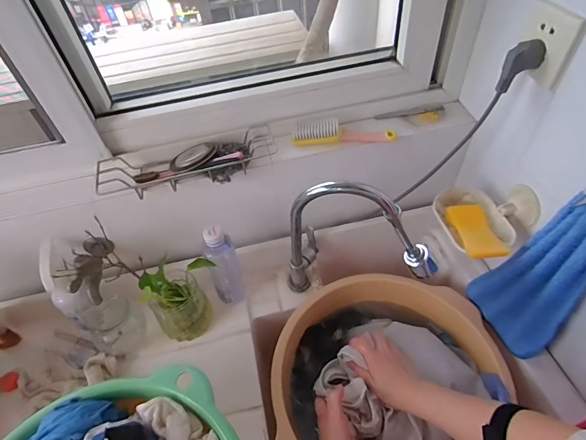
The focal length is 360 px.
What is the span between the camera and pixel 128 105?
24.54 inches

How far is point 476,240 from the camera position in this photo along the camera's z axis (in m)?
0.555

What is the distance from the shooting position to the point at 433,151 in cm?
66.2

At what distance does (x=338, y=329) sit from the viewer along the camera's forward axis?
2.380ft

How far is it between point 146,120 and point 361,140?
14.93 inches

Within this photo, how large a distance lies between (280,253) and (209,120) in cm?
30.0

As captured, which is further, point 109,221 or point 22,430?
point 109,221

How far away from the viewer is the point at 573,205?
1.528 ft

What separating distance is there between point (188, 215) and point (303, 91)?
332 mm

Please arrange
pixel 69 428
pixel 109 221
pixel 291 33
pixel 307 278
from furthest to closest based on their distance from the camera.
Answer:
pixel 291 33 → pixel 307 278 → pixel 109 221 → pixel 69 428

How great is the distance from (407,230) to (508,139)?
28.3 centimetres

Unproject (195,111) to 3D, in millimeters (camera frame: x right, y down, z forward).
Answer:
(-175, -195, 641)

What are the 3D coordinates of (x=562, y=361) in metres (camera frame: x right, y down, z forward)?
(0.440, 0.231, 0.583)

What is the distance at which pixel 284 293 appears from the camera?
74.0cm

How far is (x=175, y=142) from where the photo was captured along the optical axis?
0.645m

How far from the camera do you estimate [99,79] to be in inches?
23.03

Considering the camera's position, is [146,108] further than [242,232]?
No

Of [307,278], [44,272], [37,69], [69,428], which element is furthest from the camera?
[307,278]

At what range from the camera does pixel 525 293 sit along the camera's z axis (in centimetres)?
56.2

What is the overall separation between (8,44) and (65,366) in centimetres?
53.2

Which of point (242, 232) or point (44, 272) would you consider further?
point (242, 232)

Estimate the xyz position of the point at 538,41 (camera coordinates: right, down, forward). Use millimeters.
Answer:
(324, -235, 472)

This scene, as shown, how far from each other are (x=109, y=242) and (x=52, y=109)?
253 mm
